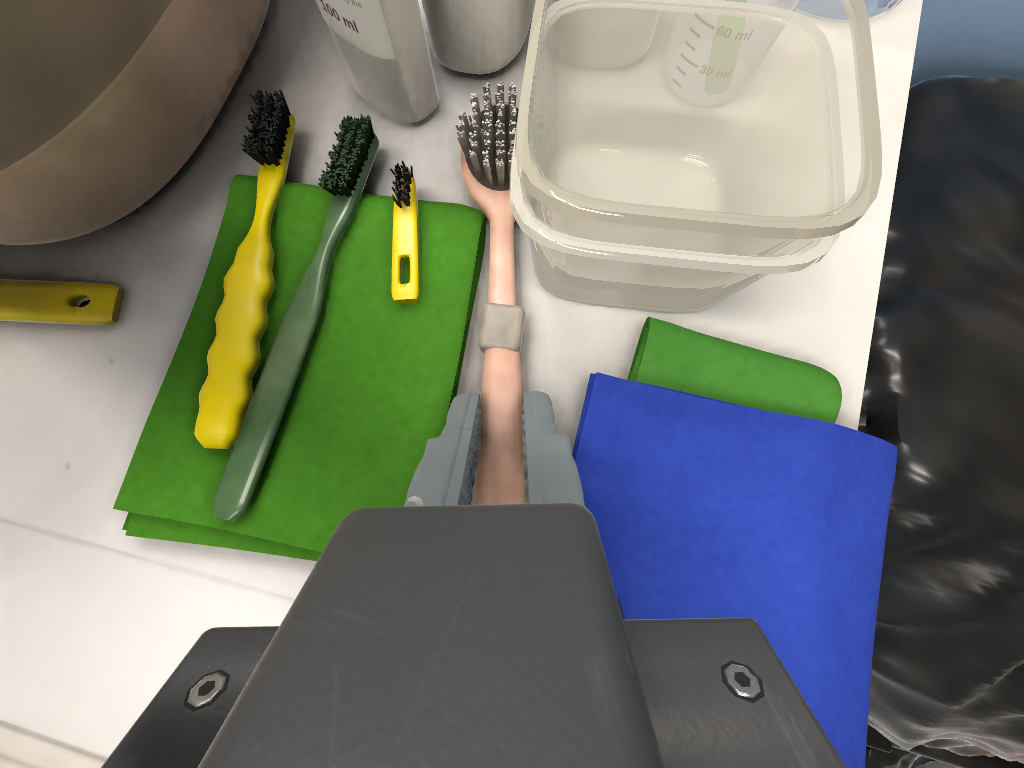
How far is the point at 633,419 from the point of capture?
158 millimetres

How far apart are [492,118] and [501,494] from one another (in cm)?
16.9

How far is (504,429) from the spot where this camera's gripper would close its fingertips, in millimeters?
10

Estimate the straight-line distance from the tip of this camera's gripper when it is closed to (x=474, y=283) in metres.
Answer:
0.063

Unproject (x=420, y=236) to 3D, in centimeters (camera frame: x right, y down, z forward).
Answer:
(-4.2, -6.8, 18.6)

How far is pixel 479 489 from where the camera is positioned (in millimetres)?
157

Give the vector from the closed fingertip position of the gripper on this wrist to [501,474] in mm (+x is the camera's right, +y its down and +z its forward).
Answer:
(0, 24, -11)

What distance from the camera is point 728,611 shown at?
143mm

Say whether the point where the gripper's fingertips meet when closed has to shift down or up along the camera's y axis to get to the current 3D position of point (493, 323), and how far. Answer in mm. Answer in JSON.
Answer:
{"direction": "up", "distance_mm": 37}

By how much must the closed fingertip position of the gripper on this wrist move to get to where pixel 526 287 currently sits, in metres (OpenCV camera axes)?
(0.011, -0.057, 0.022)

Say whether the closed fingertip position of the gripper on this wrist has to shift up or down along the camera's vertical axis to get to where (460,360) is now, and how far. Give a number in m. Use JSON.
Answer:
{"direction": "up", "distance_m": 0.022}

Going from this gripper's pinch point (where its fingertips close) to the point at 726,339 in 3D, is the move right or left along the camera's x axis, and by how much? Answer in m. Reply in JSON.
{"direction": "right", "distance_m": 0.102}

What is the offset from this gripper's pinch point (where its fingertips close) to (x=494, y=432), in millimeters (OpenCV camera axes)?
(-3, 8, -7)

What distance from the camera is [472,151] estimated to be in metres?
0.178

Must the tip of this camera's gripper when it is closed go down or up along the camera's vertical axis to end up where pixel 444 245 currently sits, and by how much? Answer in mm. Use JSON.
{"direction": "up", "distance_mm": 74}

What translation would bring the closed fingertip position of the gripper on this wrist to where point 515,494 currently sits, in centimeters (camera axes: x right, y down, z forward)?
(0.5, 3.2, -1.3)

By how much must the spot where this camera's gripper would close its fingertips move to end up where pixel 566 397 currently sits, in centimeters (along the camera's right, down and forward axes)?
(2.8, -0.5, 0.9)

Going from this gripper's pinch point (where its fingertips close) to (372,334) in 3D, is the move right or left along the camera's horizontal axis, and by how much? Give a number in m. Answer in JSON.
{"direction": "left", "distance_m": 0.057}
